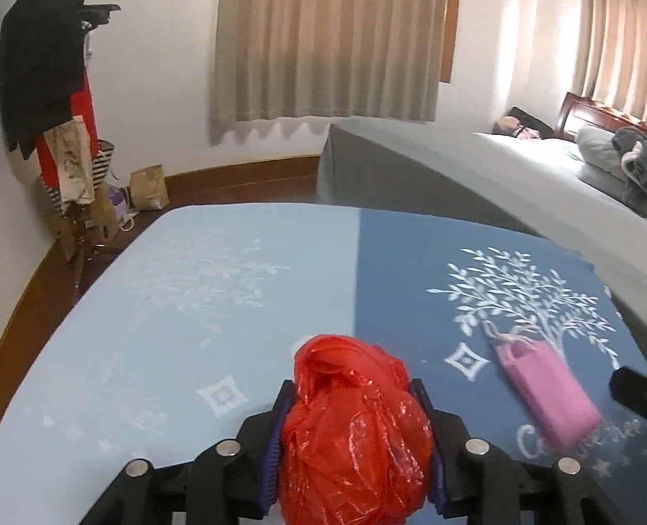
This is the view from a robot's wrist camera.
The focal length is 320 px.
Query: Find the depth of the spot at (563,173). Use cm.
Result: Approximately 114.8 cm.
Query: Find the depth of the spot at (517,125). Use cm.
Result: Approximately 216.6 cm.
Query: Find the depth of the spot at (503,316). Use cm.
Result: Approximately 23.7 cm.
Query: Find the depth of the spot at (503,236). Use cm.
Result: Approximately 36.4 cm.
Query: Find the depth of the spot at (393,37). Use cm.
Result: Approximately 167.2 cm.
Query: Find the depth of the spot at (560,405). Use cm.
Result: Approximately 14.2 cm.
